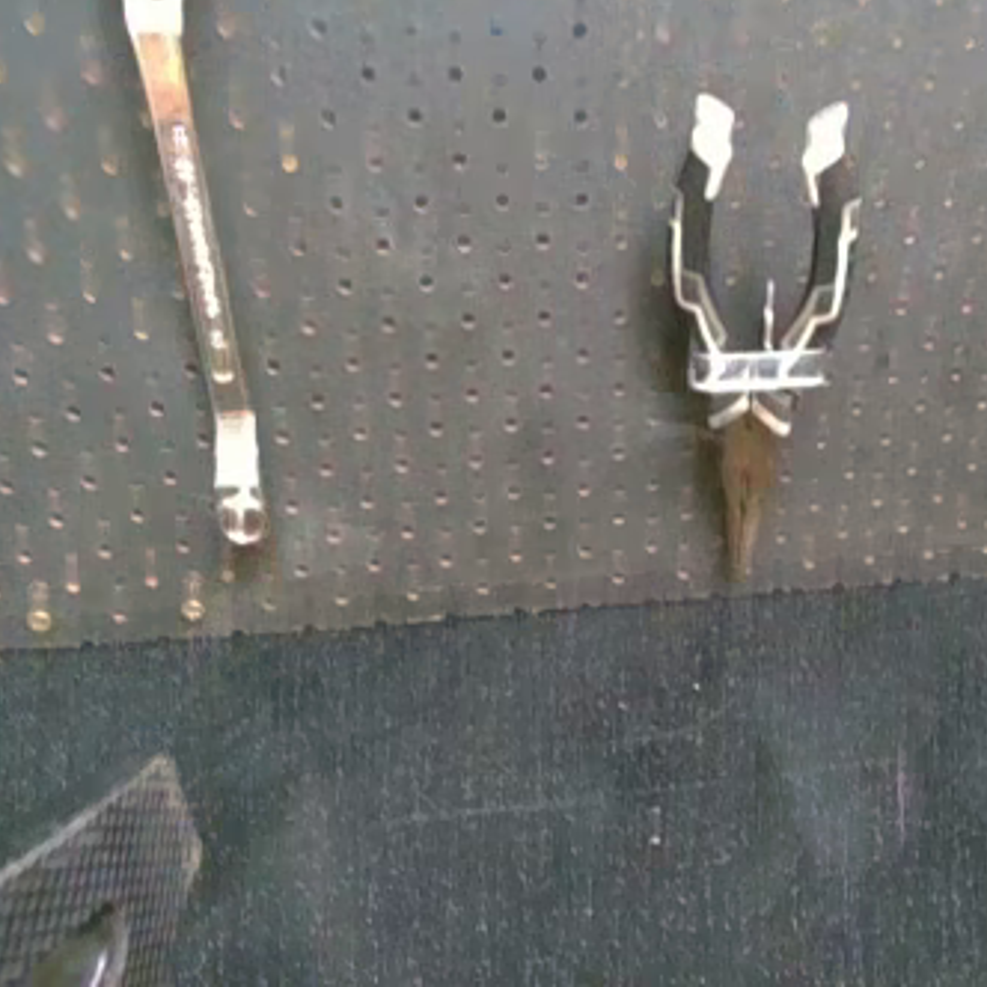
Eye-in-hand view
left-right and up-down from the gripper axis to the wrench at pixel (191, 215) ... Left 0.14 meters, up 0.01 meters.
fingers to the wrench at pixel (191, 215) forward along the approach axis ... 0.20 meters.
